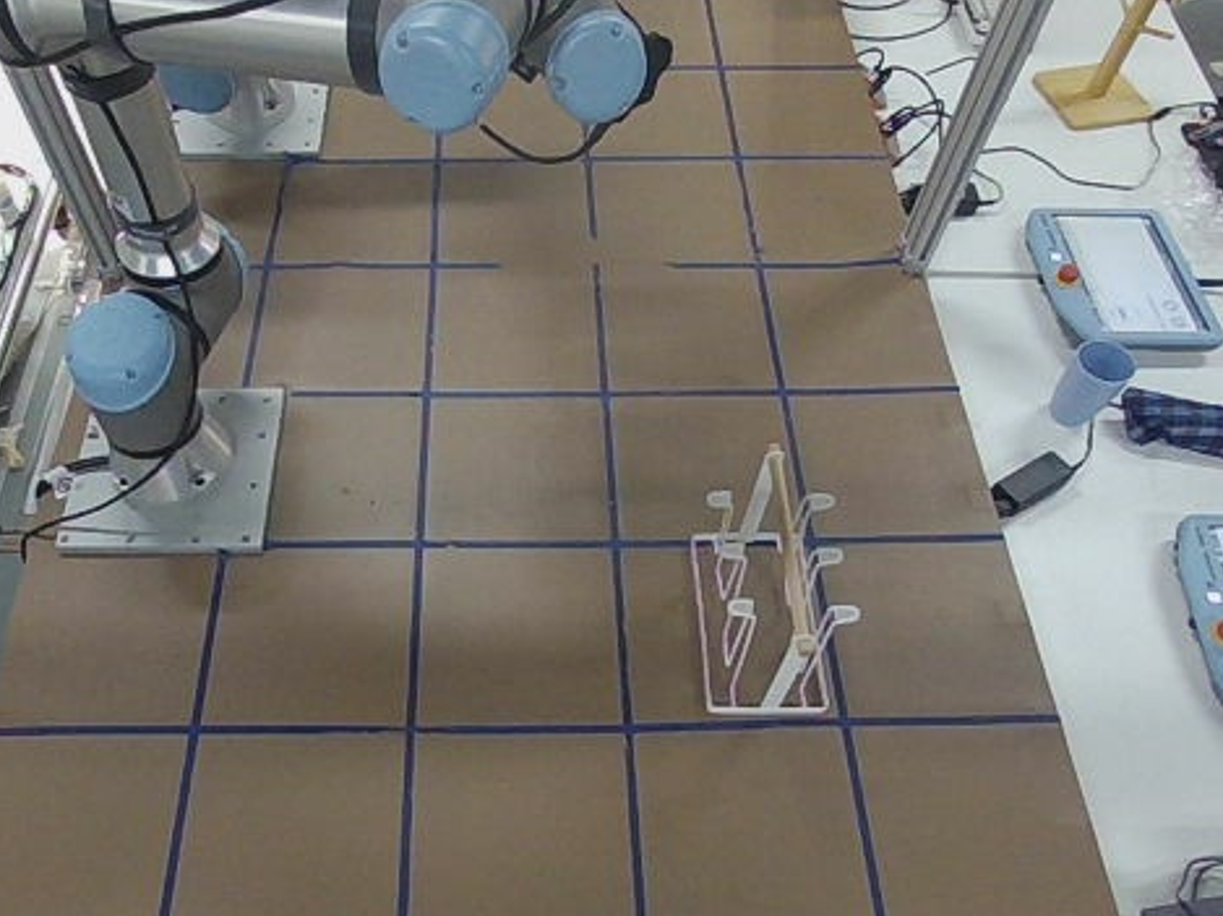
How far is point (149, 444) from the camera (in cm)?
109.9
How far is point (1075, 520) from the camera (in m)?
1.284
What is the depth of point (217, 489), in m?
1.197
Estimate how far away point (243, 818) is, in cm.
101.5
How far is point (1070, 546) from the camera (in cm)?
126.3
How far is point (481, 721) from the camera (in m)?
1.066
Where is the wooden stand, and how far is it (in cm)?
(1096, 95), 171.2 cm
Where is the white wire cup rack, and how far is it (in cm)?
(762, 635), 111.6 cm
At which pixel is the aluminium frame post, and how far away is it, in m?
(1007, 50), 1.122 m
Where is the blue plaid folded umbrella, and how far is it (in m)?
(1151, 416), 1.329 m
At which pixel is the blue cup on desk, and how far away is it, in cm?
(1101, 369), 131.1 cm
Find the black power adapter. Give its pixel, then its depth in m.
(1018, 489), 1.285 m
